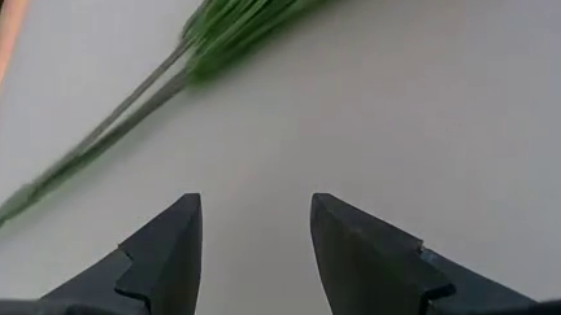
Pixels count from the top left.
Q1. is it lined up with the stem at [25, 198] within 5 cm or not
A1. No

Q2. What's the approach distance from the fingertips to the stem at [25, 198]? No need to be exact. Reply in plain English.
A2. Ignoring sideways offset, the stem at [25, 198] is ahead of the fingertips along the gripper's axis by 4 cm.

